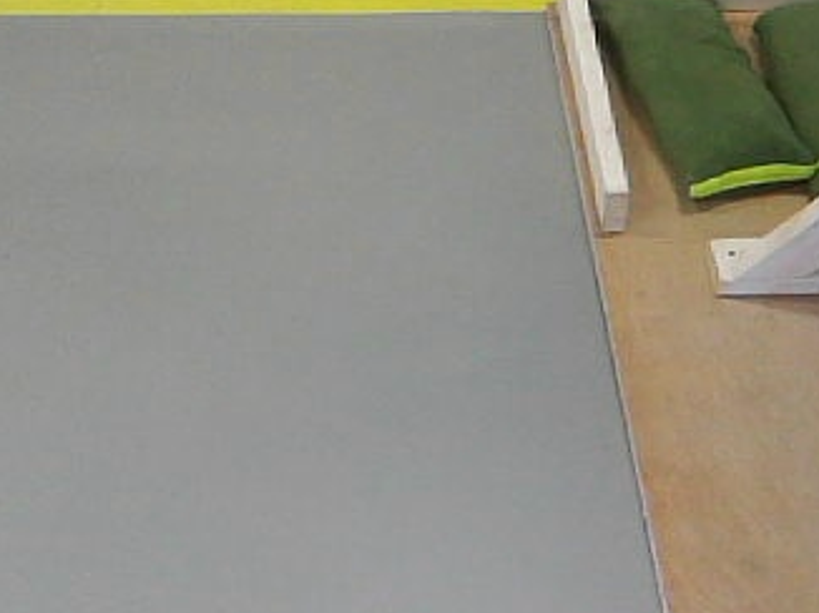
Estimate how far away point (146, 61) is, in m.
2.051
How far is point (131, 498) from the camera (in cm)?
150.3
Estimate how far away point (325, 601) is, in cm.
141.2
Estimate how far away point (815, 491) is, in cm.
149.2
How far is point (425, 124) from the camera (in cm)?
195.8
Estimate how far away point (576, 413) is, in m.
1.570
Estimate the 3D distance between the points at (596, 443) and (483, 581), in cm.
24.1
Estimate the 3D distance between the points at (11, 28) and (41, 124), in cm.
21.5
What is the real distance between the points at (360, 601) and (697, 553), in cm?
39.2
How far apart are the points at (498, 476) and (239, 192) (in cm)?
62.3
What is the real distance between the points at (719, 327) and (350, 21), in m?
0.856
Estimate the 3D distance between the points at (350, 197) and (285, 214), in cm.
10.4
